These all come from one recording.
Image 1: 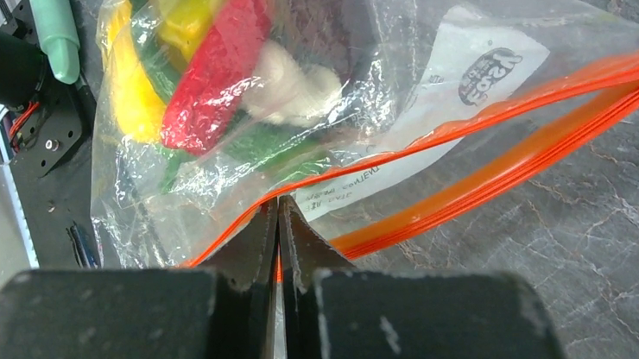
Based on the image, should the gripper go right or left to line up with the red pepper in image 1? Left.
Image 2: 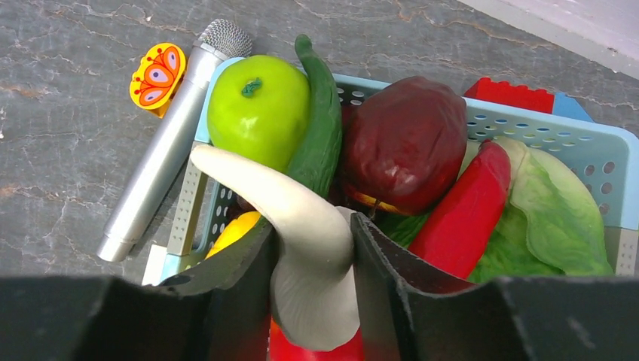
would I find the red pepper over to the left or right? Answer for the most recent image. Right.
